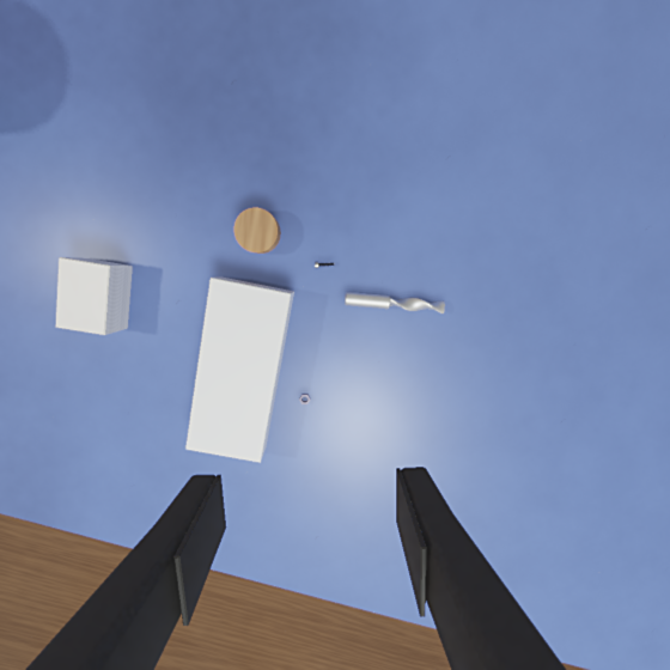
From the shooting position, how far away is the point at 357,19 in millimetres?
325

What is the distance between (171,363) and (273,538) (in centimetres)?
21.5

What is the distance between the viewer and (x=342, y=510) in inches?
15.89

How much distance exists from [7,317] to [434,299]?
0.41 metres

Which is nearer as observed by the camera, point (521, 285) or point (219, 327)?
point (219, 327)

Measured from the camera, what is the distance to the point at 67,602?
110.7 cm

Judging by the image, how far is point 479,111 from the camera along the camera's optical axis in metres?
0.34

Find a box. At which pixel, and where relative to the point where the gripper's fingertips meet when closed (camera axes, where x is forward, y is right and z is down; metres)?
(238, 367), offset (0.205, -0.077, -0.029)

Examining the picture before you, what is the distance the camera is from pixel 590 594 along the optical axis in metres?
0.42

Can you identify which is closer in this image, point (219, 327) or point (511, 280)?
point (219, 327)

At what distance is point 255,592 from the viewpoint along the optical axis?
1110mm

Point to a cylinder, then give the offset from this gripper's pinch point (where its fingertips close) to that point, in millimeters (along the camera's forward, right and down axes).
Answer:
[257, 231], offset (196, -58, -148)

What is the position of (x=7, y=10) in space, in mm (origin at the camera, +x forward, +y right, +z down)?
(321, -275, -273)

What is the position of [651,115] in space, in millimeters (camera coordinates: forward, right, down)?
(341, 283, -197)

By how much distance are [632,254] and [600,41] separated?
0.19m

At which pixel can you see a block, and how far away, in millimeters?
(92, 296), 323 millimeters

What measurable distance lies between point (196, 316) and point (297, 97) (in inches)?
8.56

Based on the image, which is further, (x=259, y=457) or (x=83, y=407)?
(x=83, y=407)

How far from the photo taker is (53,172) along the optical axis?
0.34 m

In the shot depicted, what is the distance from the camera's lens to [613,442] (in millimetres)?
394
